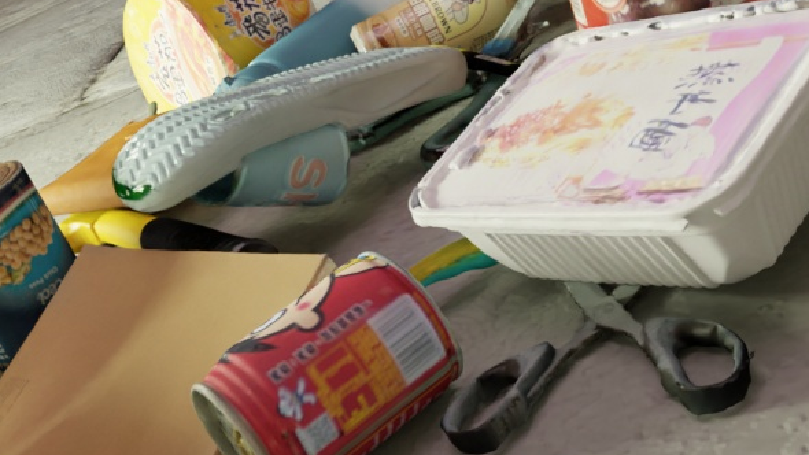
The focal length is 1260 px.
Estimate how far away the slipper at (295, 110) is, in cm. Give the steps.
Edges: (115, 190), (459, 49)
True size across the view ≈ 21.9 cm
Apparent size = √((459 − 115)² + (190 − 49)²) = 372 px
Distance from the camera = focal length × true size ÷ apparent size = 1260 × 21.9 ÷ 372 = 74.2 cm
